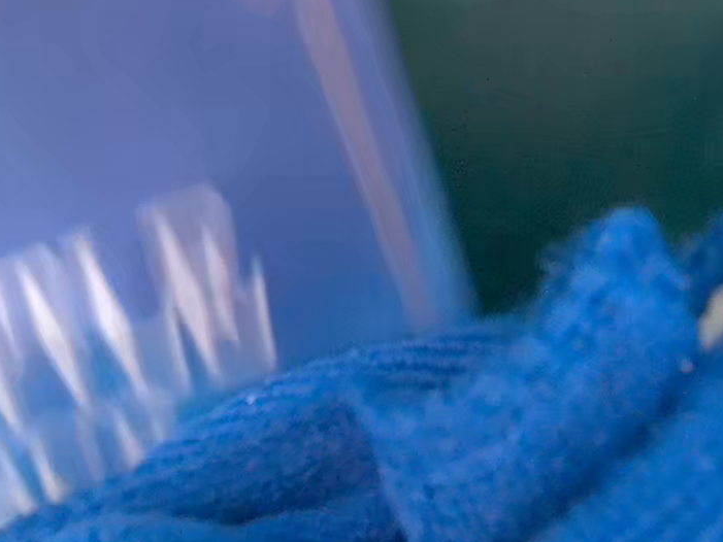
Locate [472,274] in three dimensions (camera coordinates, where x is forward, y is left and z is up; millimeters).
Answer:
(86, -14, -1)

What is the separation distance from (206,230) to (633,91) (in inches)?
2.02

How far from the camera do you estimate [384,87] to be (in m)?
0.080

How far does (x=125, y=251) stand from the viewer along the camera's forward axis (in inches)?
3.42

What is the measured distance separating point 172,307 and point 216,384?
1.1 centimetres

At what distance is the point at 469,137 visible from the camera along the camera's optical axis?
0.269 feet

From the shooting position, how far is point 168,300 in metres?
0.088

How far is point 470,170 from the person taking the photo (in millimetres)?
83

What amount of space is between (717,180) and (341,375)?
1.91 inches

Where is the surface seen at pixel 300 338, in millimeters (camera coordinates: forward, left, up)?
(89, 8, -8)

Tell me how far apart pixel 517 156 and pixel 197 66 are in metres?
0.037

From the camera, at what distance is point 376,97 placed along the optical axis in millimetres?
81

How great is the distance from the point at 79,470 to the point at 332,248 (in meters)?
0.048

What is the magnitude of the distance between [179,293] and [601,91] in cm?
5.5

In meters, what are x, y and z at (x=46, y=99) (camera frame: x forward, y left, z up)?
(0.082, 0.036, 0.018)

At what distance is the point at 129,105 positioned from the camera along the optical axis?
82 millimetres

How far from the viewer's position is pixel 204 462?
0.082 m

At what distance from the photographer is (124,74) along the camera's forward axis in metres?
0.081
